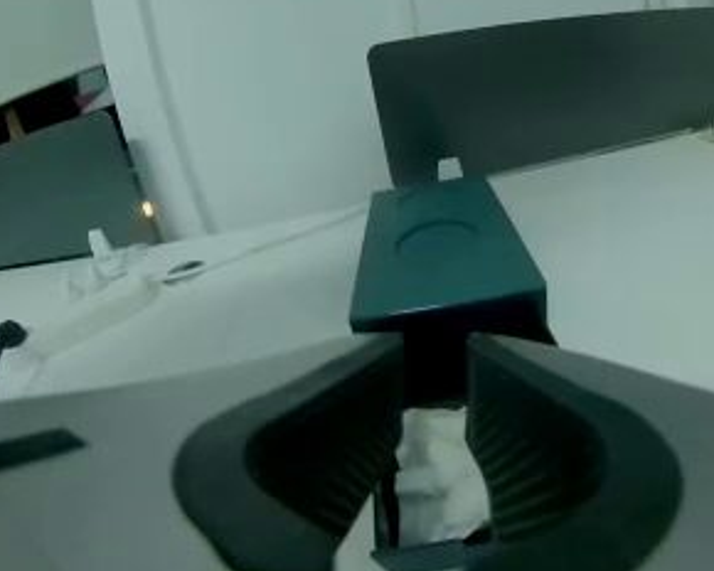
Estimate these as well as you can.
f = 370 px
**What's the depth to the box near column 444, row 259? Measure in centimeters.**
32.3

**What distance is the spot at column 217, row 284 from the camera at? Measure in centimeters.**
52.8

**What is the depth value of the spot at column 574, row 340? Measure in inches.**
11.6

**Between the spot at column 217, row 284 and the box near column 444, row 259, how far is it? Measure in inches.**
13.2

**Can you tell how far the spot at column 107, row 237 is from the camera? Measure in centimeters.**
67.0

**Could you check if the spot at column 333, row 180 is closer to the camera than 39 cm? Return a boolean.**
False

